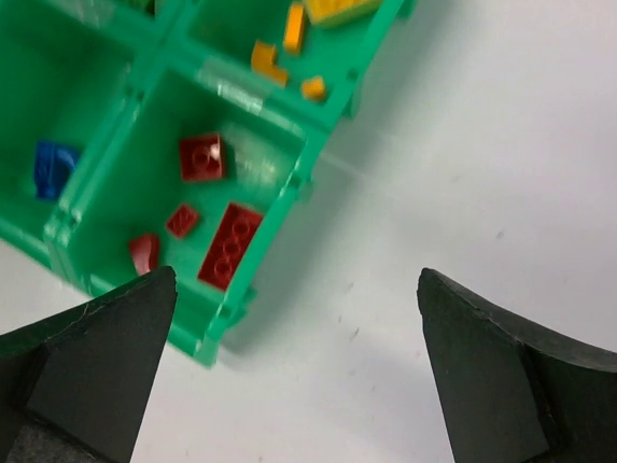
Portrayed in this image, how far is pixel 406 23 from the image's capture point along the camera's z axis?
12.91 inches

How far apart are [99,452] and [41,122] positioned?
330 millimetres

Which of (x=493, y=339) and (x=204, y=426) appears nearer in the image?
(x=493, y=339)

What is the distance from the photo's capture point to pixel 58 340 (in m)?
0.084

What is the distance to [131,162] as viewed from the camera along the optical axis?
0.278m

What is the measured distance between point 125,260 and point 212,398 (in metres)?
0.129

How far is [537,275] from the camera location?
316 millimetres

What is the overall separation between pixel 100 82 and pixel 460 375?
1.161 ft

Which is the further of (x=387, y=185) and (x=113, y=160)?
(x=387, y=185)

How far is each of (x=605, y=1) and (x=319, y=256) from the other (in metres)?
0.293

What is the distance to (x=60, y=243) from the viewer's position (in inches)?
10.38

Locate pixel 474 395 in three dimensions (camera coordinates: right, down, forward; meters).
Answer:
(0.039, 0.038, 0.098)

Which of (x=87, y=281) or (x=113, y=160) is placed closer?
(x=113, y=160)

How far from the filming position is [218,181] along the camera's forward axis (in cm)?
33.3

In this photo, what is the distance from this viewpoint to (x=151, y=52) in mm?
261

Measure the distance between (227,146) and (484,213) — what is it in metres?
0.205

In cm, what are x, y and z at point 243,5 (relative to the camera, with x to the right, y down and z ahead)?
(-4.7, -16.2, 30.1)

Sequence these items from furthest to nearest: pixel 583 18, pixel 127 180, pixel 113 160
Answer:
pixel 583 18 → pixel 127 180 → pixel 113 160

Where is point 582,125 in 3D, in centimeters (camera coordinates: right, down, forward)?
(20.7, -8.0, 31.6)

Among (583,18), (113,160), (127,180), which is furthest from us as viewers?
(583,18)

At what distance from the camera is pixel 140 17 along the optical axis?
26.2cm

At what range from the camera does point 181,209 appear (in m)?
0.328

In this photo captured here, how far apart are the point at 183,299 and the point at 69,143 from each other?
6.35 inches
